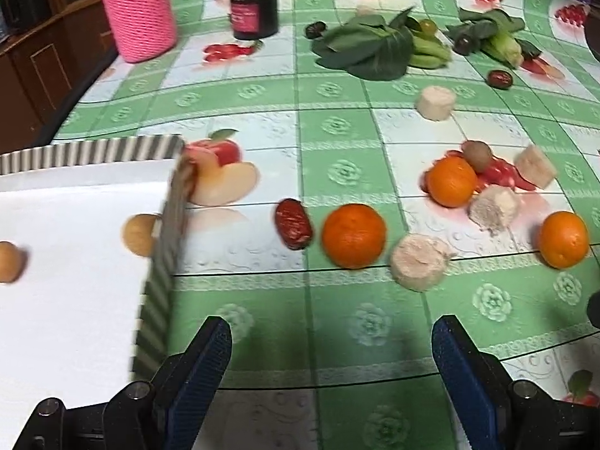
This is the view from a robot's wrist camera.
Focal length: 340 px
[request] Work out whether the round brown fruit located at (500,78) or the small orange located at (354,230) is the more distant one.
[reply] The round brown fruit
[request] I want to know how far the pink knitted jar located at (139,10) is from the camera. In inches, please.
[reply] 10.7in
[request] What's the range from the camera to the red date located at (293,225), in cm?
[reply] 17.3cm
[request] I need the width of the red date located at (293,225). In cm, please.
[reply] 1.8cm
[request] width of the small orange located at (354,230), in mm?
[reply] 31mm
